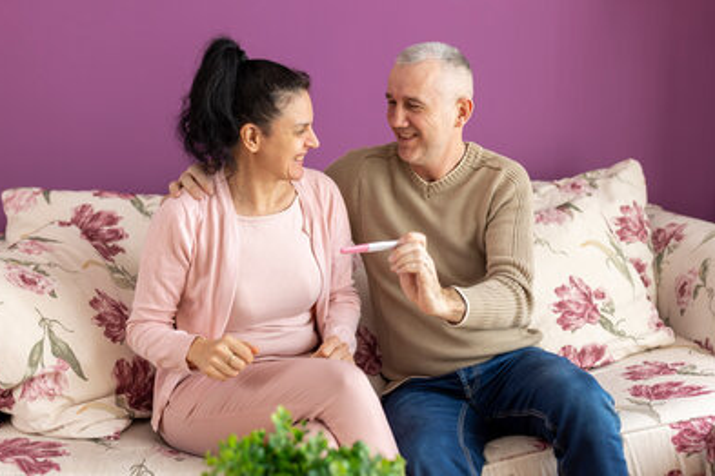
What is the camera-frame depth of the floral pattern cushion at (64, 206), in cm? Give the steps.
Edge pixels: (4, 216), (162, 196)
Physical span across the view ≈ 38.7 cm
Apparent span = √((162 - 4)² + (216 - 196)²) = 159 px
Focal length ≈ 860 px
Depth = focal length · physical span / apparent span = 860 · 38.7 / 159 = 209.3 cm
